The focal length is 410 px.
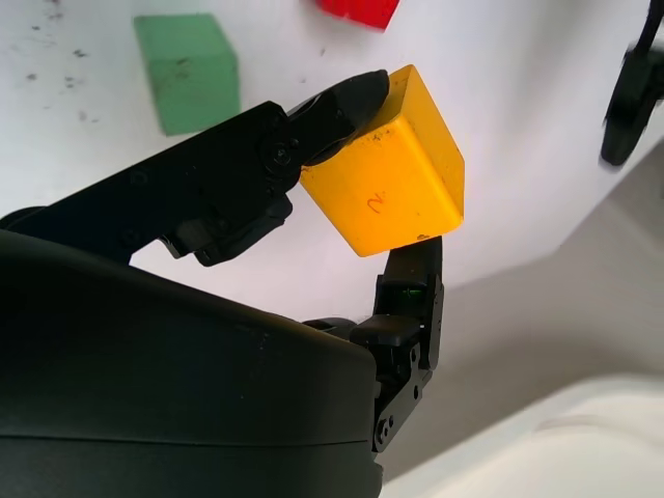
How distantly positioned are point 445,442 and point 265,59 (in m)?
0.713

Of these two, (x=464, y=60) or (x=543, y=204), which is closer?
(x=464, y=60)

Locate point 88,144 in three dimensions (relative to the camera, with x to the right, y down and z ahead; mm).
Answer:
(-175, -73, 282)

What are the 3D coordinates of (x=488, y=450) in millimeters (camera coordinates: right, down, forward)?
(244, 332, 669)

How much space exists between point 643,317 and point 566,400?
0.390 meters

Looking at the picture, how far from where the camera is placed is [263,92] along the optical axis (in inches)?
12.03

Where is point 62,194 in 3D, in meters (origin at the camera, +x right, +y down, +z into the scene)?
(-0.209, -0.042, 0.304)

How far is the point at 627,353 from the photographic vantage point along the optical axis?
0.896 m

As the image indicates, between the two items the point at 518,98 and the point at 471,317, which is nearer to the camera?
the point at 518,98

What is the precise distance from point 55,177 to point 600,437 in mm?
981

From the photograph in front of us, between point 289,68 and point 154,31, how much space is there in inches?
3.96

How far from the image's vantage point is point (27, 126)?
0.255 metres

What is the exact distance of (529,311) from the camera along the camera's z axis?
905 mm

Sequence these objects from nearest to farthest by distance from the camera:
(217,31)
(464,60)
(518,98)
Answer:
(217,31), (464,60), (518,98)

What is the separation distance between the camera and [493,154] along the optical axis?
499 mm

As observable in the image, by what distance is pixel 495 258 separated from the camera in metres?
0.802

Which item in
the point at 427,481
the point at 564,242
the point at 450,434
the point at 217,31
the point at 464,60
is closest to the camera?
the point at 217,31

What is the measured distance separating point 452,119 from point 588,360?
28.57 inches

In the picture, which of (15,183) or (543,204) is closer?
(15,183)

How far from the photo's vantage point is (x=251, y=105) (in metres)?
0.310

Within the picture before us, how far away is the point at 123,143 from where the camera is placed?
29.2 cm

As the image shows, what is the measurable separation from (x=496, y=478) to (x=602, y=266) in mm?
580

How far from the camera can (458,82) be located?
379mm
